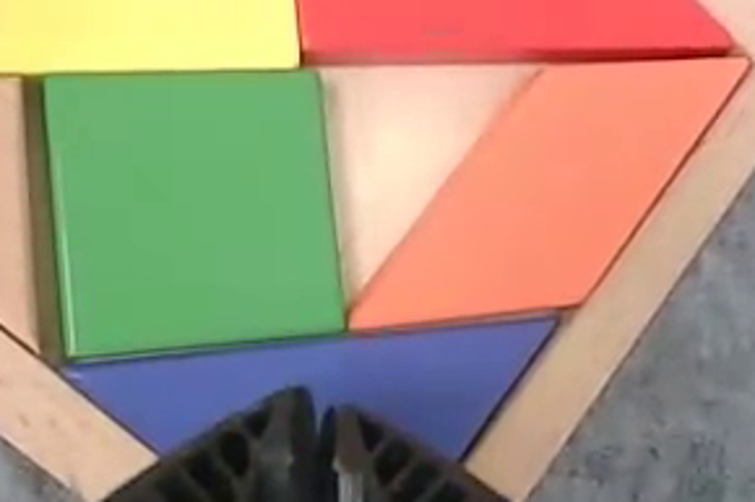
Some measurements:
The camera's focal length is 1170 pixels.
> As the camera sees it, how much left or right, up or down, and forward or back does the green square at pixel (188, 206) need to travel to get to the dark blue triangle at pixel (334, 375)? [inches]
right: 0.7 in; down: 0.9 in; forward: 0.2 in
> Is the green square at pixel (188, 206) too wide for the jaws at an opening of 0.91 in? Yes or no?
yes
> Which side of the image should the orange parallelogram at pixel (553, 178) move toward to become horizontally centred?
left
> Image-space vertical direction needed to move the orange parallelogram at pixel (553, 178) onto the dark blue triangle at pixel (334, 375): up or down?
down
